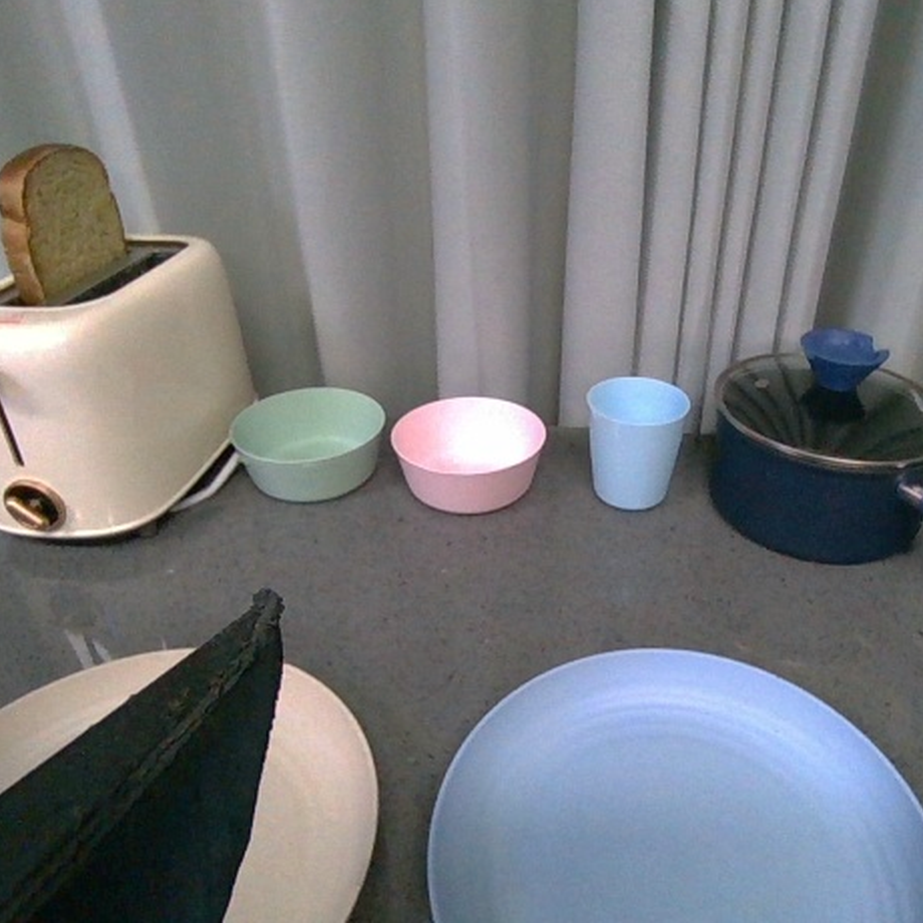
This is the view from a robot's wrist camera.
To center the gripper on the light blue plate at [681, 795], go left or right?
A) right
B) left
A)
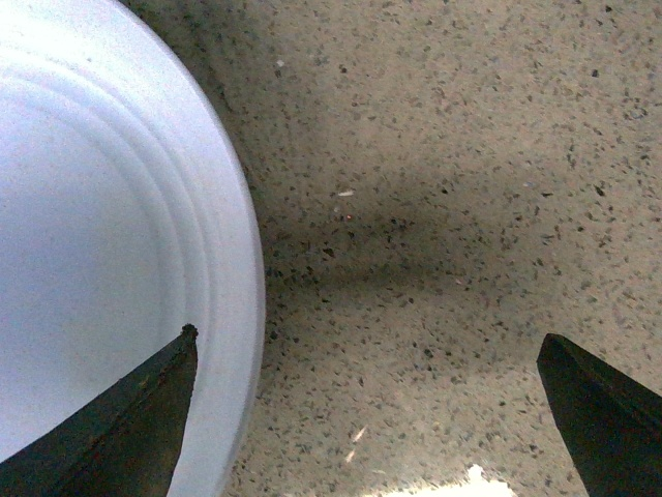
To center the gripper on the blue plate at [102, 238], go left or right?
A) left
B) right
A)
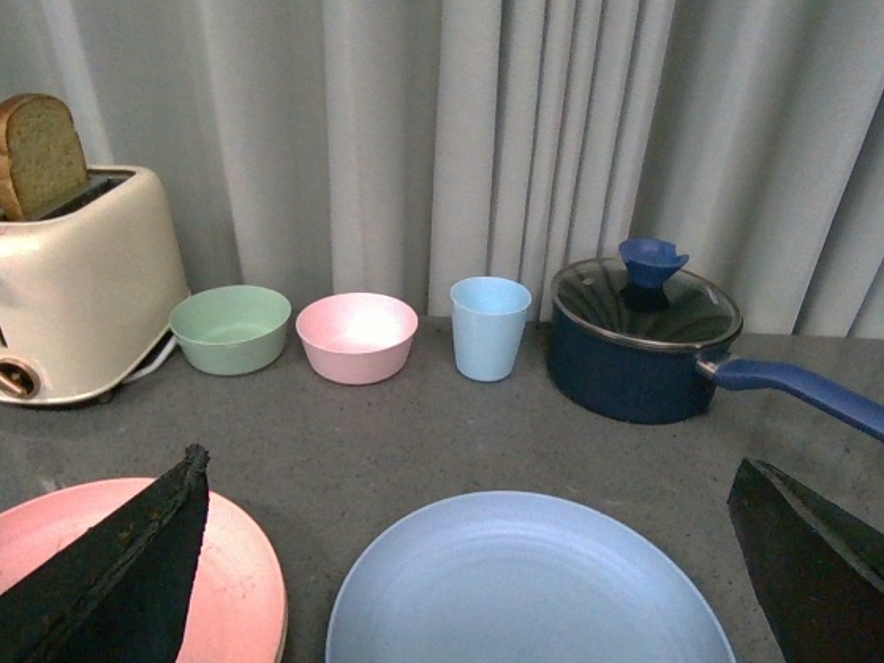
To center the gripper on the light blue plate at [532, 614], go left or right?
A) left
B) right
B)
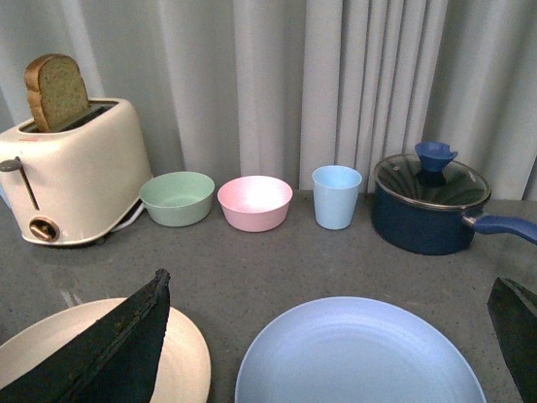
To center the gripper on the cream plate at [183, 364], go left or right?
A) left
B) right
A)
